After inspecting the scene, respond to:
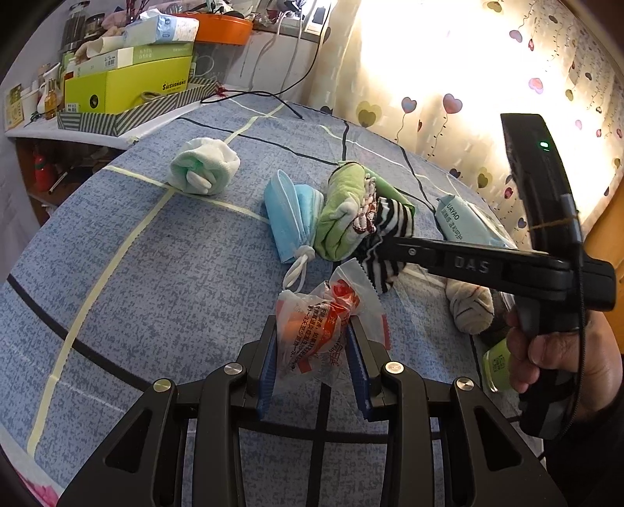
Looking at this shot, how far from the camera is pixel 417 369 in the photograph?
16.0 cm

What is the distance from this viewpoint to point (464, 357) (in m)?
0.180

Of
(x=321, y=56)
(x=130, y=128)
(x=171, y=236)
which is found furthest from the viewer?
(x=321, y=56)

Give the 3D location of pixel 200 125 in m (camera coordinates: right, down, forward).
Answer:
(-0.162, -0.201, 0.285)

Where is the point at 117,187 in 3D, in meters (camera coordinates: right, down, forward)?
(-0.185, -0.071, 0.167)

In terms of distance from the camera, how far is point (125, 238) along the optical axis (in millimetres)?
142

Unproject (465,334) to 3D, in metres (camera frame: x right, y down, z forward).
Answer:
(0.161, 0.075, 0.202)

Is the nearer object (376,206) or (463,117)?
(376,206)

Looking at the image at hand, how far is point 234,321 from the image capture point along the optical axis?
139 millimetres

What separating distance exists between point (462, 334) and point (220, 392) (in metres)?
0.231

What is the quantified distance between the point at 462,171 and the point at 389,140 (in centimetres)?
30.8

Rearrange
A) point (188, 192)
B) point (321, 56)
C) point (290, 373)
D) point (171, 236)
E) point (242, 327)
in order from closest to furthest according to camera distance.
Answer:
point (290, 373)
point (242, 327)
point (171, 236)
point (188, 192)
point (321, 56)

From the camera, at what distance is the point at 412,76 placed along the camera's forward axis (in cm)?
45.7

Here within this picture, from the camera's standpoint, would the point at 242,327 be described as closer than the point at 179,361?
No

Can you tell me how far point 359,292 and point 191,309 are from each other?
101 millimetres

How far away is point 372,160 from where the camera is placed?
405 millimetres

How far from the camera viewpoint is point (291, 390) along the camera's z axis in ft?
0.403

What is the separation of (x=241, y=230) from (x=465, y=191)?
0.649 meters

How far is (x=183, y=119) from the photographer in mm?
281

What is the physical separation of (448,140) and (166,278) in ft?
2.605

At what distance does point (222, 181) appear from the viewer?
7.65 inches

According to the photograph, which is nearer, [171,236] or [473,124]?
[171,236]

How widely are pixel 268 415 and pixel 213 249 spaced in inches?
4.73
